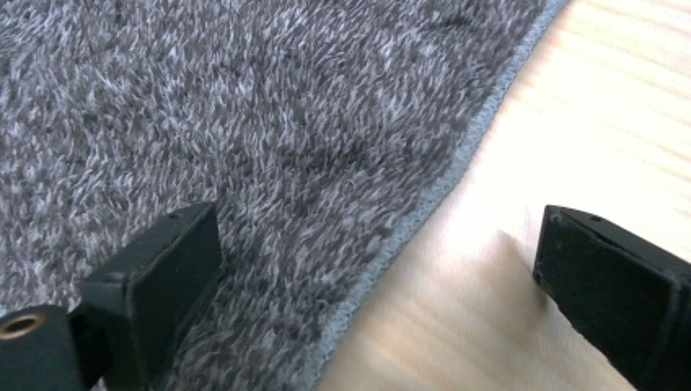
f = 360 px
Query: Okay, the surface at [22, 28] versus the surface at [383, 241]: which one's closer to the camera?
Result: the surface at [383, 241]
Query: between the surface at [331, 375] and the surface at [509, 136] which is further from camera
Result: the surface at [509, 136]
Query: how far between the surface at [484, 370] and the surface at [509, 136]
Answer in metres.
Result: 0.071 metres
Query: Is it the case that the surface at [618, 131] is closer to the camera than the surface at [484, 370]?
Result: no
